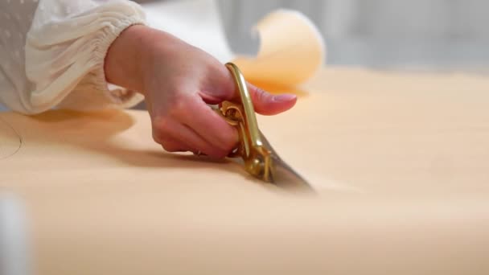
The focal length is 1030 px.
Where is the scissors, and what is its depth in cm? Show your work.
Position in the image: (256, 141)
Endpoints: (226, 64), (287, 188)
Size in pixels = √((287 - 226)² + (188 - 64)²) = 138 px
True size ≈ 12.5 cm
Depth = focal length × true size / size in pixels = 1030 × 12.5 / 138 = 93.3 cm
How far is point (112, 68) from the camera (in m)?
1.09
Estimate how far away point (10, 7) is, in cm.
112.4
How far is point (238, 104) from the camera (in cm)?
96.6
